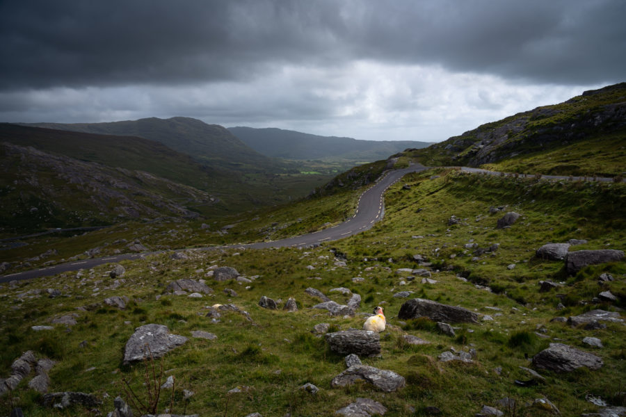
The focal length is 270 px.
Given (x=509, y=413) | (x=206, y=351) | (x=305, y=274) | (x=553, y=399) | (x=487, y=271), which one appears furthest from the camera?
(x=305, y=274)

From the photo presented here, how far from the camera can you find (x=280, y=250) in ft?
128

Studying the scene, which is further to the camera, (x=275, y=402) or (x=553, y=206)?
(x=553, y=206)

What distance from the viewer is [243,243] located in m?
53.5

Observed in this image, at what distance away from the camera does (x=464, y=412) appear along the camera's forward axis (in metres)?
7.24

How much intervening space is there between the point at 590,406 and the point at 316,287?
717 inches

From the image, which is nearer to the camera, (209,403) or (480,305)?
(209,403)

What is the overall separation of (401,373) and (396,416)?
6.39 ft

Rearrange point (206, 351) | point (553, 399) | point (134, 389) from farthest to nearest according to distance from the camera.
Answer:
point (206, 351) > point (134, 389) > point (553, 399)

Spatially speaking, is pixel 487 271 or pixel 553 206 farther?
pixel 553 206

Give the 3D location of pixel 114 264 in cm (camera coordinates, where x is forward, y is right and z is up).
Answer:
(3569, -2646, -746)

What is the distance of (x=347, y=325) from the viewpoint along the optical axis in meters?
13.9

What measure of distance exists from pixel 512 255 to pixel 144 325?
2731 centimetres

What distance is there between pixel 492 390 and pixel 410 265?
1868 centimetres

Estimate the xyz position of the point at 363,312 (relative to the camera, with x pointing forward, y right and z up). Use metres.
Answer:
(17.69, 3.33, -6.87)

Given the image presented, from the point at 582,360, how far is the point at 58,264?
2719 inches

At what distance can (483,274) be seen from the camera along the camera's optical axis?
21062mm

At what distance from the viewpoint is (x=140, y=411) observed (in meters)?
7.50

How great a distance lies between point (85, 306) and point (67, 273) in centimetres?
2395

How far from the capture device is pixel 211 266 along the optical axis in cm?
3089

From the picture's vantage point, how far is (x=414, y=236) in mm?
35688

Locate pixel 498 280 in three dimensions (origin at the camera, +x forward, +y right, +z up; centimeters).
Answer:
(1967, 1362, -529)

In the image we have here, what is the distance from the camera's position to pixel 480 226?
32.7 meters
